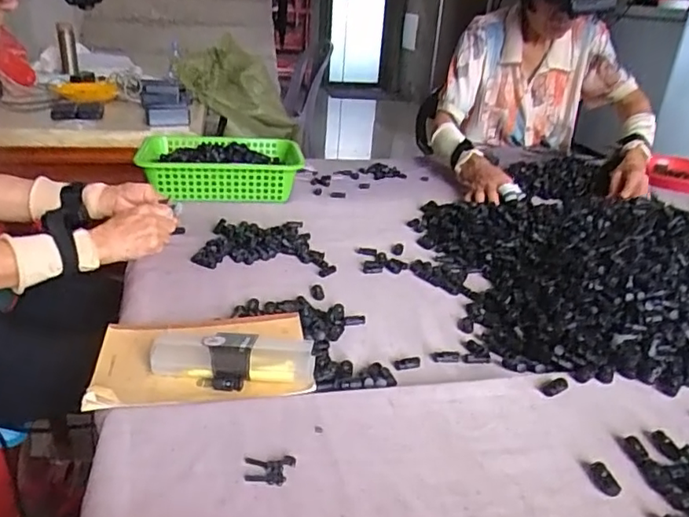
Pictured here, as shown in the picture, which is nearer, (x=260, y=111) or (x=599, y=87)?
(x=599, y=87)

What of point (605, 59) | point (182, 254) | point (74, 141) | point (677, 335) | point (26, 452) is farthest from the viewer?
point (74, 141)

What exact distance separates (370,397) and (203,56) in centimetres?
230.2

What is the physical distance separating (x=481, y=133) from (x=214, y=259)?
0.896 metres

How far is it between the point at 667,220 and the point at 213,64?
205.8 centimetres

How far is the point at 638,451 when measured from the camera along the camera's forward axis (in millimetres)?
500

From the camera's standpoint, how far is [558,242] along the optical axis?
0.866 meters

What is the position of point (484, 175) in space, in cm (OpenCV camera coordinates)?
(27.8, -16.5, 115.6)

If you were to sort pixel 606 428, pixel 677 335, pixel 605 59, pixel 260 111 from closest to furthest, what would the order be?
pixel 606 428 < pixel 677 335 < pixel 605 59 < pixel 260 111

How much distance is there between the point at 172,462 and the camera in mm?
449

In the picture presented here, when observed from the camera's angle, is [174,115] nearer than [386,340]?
No

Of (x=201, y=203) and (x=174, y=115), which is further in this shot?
(x=174, y=115)

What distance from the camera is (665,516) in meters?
0.442

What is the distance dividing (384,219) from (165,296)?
45.3 centimetres

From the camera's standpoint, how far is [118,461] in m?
0.443

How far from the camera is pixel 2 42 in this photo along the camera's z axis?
7.928 feet

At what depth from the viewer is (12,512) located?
71.0cm

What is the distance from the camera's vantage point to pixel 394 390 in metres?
0.565

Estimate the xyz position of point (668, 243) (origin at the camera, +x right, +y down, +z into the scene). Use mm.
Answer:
(456, -20, 829)

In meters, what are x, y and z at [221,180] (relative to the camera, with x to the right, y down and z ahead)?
(-0.232, -0.147, 1.079)

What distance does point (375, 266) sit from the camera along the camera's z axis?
87.1 cm

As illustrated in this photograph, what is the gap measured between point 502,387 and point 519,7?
107.4cm

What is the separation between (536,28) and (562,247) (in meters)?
0.753
